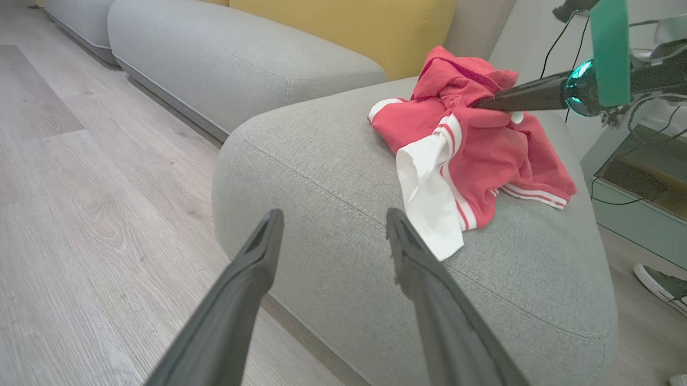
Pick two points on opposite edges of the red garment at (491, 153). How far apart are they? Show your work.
Actual size ≈ 21.5 cm
Edge pixels: (420, 75), (533, 199)
Size in the image = √((533 - 420)² + (199 - 75)²) = 168 px
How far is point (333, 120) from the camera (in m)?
0.41
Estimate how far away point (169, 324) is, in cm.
45.4
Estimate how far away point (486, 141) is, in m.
0.28
